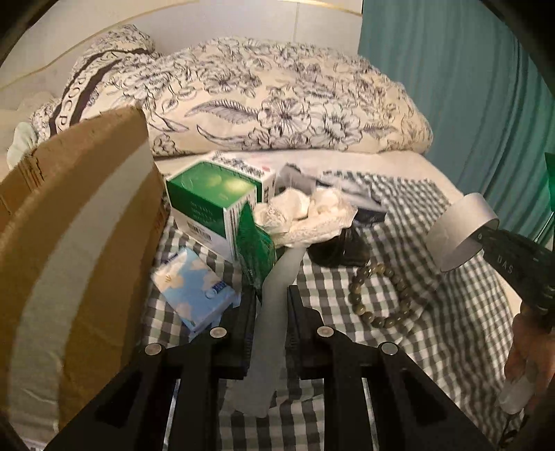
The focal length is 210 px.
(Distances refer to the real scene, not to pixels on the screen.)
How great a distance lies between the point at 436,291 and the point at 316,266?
6.06 inches

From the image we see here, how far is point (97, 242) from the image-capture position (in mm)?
101

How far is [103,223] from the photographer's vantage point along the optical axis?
0.109 meters

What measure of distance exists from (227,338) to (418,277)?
24.3 centimetres

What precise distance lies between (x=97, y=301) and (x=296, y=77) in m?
0.535

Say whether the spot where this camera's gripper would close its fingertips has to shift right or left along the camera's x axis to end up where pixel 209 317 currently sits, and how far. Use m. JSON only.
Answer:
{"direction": "left", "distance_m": 0.050}

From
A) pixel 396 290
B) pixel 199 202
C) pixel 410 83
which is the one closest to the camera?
pixel 199 202

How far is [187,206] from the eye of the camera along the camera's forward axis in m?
0.198

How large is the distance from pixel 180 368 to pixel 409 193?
0.406 meters

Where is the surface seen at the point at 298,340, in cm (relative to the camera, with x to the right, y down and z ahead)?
(1.2, 4.1, 7.7)

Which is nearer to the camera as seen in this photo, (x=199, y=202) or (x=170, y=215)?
(x=199, y=202)

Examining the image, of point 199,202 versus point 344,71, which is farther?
point 344,71

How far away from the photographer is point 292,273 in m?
0.133

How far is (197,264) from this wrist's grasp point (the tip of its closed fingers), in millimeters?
92

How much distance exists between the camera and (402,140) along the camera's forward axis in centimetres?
43.5

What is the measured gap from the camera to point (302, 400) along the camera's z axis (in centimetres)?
12.7

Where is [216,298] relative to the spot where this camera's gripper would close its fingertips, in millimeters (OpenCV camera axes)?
(-44, 16, 41)

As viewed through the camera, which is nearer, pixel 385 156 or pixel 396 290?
pixel 396 290

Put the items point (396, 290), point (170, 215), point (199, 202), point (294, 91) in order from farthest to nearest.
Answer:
1. point (294, 91)
2. point (170, 215)
3. point (396, 290)
4. point (199, 202)

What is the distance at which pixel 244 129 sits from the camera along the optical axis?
356mm

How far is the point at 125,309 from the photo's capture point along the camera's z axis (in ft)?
0.409

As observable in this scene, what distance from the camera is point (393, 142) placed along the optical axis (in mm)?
429

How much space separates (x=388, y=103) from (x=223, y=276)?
0.582 metres

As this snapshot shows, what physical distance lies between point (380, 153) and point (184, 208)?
475 mm

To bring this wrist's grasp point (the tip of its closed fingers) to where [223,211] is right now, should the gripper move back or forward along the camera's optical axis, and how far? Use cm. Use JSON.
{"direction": "forward", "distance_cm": 3.8}

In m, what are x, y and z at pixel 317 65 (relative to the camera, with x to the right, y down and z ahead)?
(0.143, -0.512, 0.468)

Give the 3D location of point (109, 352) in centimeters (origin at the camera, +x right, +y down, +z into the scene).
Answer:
(-10.1, 7.3, 9.3)
